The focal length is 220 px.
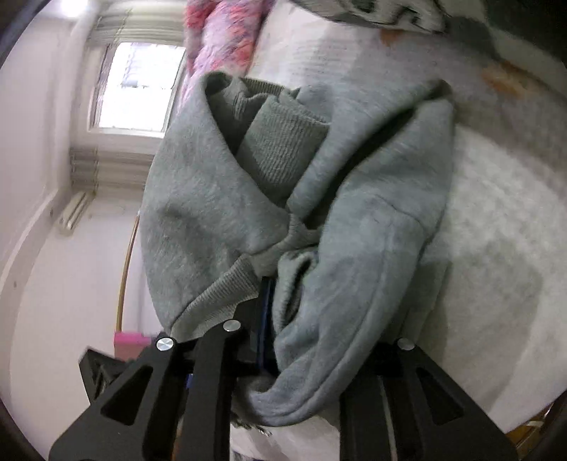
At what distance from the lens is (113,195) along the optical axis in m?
3.026

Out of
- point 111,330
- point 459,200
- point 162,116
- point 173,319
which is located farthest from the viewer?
point 162,116

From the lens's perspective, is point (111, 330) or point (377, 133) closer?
point (377, 133)

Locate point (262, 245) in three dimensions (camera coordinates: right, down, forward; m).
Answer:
(-0.008, 0.005, 0.112)

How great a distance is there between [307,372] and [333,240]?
0.178 feet

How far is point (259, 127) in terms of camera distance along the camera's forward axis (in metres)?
0.120

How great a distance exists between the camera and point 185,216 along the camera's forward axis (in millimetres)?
121

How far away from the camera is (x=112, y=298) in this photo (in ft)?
6.290

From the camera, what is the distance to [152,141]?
9.203 ft

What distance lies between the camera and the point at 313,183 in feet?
0.377

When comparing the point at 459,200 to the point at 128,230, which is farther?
the point at 128,230

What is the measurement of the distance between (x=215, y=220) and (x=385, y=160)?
9.6 cm

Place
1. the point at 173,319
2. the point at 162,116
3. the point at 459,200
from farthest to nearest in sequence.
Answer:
the point at 162,116 > the point at 173,319 > the point at 459,200

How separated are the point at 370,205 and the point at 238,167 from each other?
0.239 feet

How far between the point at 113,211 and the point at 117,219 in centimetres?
24.5

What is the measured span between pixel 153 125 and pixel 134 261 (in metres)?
2.150

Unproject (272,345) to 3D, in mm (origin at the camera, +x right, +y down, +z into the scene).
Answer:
(-2, 48, 85)

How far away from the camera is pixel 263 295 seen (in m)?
0.104

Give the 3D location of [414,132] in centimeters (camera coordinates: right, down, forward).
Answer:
(7.6, -5.6, 9.0)

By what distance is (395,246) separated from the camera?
0.242ft

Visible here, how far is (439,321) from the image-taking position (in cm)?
9.5

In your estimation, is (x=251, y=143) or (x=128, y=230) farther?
(x=128, y=230)

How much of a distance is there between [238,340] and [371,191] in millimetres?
90
